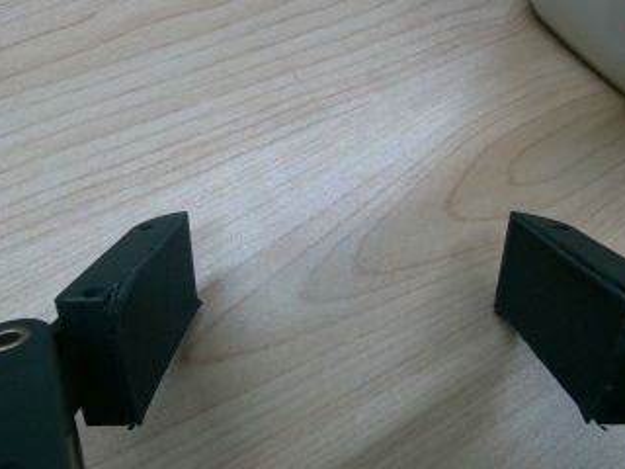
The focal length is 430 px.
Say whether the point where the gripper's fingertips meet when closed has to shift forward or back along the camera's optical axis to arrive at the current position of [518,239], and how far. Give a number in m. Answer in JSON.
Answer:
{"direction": "back", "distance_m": 0.027}

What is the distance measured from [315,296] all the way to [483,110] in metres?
0.080

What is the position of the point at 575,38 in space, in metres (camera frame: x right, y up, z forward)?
(0.087, 0.065, 0.138)

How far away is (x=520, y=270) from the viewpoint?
84mm

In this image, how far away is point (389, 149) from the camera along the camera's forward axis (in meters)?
0.125

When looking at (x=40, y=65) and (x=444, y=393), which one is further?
(x=40, y=65)

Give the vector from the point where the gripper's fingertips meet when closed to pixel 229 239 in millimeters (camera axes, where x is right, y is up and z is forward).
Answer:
(-32, 1, 0)

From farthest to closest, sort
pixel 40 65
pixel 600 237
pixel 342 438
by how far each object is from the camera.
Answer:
pixel 40 65 > pixel 600 237 > pixel 342 438

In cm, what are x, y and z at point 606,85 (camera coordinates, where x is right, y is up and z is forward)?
(9.6, 4.9, 13.7)

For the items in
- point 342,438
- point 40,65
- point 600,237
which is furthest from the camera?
point 40,65

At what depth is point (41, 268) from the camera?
108 millimetres

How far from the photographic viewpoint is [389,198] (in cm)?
11.7

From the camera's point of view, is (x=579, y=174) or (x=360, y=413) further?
(x=579, y=174)

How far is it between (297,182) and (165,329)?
5.8cm

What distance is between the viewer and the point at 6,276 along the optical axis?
10.7cm

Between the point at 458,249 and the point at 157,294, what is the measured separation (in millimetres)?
75

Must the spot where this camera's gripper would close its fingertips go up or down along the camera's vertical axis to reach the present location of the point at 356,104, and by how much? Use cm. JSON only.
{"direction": "up", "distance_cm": 4.3}

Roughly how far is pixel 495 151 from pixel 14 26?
16.9 centimetres

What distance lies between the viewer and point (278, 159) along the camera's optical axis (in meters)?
0.123

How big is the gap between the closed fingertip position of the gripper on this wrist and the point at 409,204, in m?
0.020

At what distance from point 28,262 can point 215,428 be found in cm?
6.5

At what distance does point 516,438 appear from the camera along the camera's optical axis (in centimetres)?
9.1

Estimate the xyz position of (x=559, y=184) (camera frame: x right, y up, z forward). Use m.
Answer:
(0.070, 0.014, 0.120)

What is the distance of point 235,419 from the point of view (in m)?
0.092

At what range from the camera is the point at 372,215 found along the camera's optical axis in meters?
0.115

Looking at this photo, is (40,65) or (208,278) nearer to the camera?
(208,278)

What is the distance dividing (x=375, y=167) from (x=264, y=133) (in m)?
0.035
